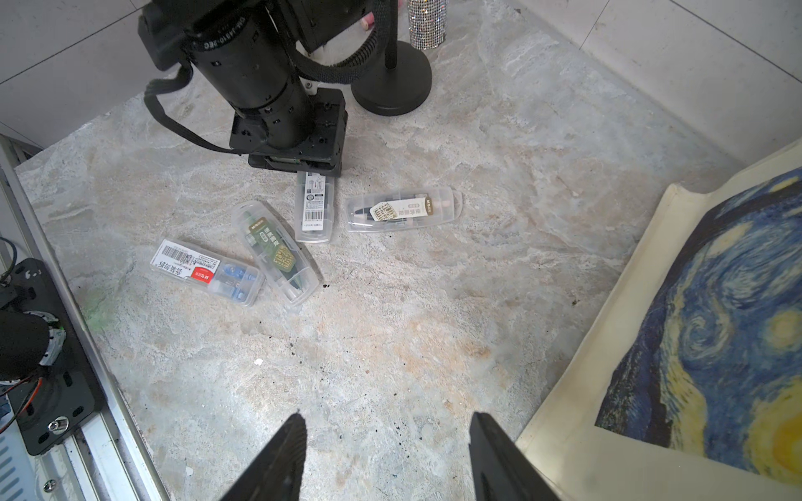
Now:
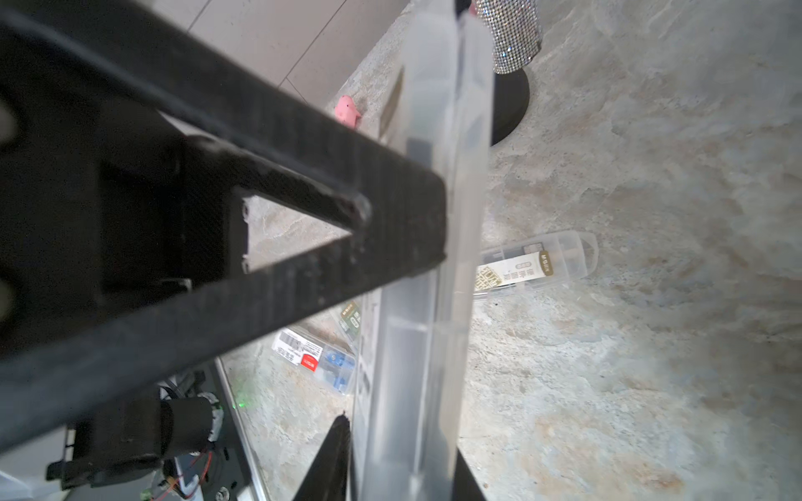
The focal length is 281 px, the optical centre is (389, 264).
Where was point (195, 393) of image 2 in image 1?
[16, 311]
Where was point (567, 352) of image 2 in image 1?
[435, 273]
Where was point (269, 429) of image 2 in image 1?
[137, 350]
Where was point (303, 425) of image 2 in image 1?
[186, 341]
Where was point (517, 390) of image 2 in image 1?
[399, 299]
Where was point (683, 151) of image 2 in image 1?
[515, 151]
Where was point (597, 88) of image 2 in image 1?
[475, 96]
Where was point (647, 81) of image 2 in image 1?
[503, 101]
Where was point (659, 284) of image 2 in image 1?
[493, 231]
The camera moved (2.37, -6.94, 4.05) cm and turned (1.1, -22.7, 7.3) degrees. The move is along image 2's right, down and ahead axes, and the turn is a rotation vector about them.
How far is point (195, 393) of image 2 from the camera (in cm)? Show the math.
Same point in image 1: (16, 311)
Lens distortion: small, but non-square pixels can throw off triangulation
Depth by eye ≈ 39.5 cm
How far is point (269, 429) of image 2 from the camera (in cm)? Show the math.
Same point in image 1: (137, 350)
Lens distortion: small, but non-square pixels can throw off triangulation
Depth by eye ≈ 34.6 cm
